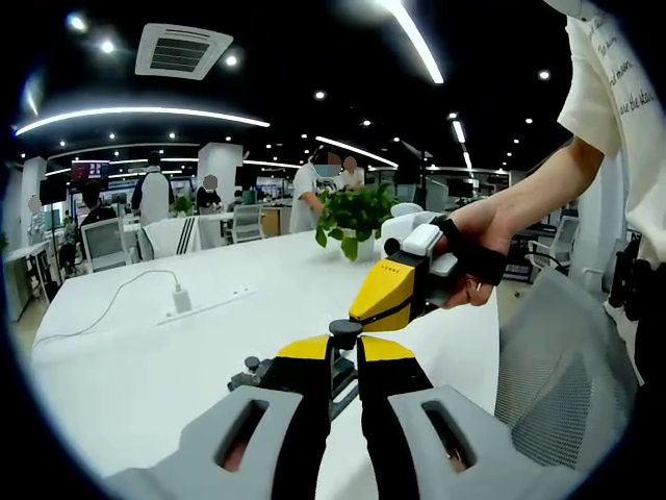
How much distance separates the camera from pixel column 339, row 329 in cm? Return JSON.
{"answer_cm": 10.9}
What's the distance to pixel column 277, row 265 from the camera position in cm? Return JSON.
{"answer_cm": 78.0}
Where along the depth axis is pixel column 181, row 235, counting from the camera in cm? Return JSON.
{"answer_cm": 91.1}
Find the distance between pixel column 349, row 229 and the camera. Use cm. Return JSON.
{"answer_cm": 76.4}
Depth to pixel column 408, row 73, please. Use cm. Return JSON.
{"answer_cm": 242.5}
